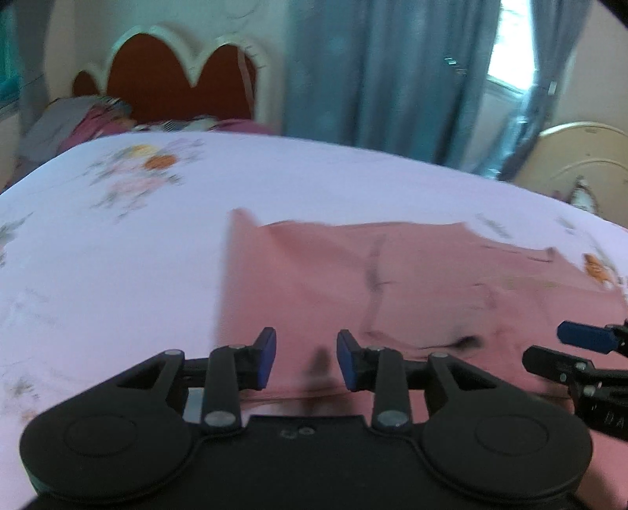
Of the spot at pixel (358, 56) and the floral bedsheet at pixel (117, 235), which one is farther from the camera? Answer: spot at pixel (358, 56)
